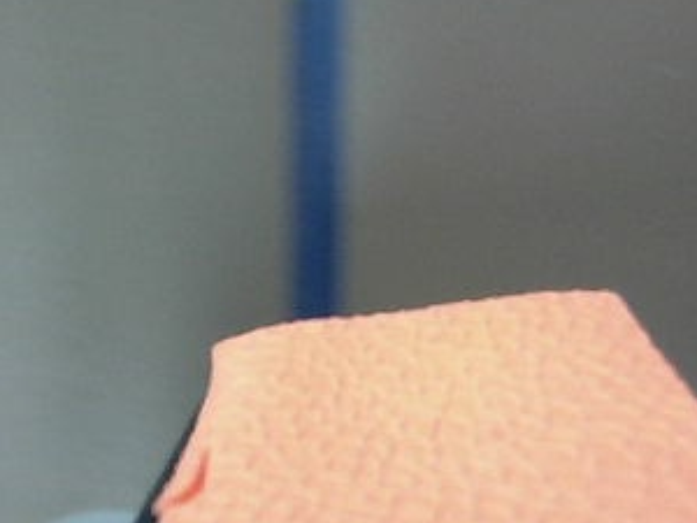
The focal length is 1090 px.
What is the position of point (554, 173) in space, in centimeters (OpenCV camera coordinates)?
(3.6, -1.6, 19.0)

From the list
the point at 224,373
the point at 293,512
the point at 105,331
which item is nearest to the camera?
the point at 293,512

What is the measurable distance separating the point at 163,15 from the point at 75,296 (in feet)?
0.18

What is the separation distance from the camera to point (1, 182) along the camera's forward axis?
8.01 inches

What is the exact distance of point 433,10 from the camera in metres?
0.19

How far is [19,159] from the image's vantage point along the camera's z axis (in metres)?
0.20

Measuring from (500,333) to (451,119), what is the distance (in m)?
0.07

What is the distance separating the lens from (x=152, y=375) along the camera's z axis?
0.686 ft

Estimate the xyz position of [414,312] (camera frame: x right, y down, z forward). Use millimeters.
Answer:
(8, 6, 136)

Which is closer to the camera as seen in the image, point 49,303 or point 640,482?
point 640,482

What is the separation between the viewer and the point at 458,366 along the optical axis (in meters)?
0.12

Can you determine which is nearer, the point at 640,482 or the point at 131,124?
the point at 640,482

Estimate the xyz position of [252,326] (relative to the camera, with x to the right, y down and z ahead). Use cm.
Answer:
(-1.8, 1.2, 20.4)

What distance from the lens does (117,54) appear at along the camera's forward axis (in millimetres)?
195

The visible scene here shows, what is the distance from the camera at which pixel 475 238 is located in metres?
0.20

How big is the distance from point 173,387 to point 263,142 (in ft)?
0.17

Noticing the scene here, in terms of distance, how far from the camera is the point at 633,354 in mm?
124

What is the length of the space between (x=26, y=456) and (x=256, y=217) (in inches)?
2.68

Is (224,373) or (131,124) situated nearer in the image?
(224,373)

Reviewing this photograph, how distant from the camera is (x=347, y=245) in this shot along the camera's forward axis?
0.650 feet

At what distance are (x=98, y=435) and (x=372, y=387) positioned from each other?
10.7 centimetres

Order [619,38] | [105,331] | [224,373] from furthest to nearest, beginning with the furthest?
[105,331], [619,38], [224,373]
